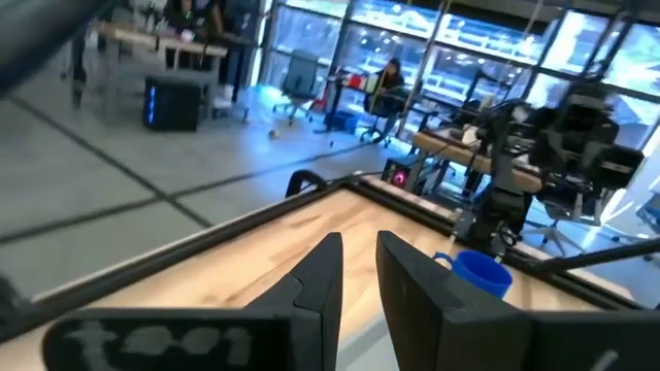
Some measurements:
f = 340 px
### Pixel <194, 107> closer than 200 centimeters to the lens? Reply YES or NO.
NO.

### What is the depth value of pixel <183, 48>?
About 326 centimeters from the camera.

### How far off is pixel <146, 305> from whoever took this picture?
40 centimeters, roughly.

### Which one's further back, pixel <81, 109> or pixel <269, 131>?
That would be pixel <269, 131>.

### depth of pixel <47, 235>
Pixel <47, 235> sits about 169 centimeters away.

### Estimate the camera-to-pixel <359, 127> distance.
Roughly 457 centimeters from the viewpoint.

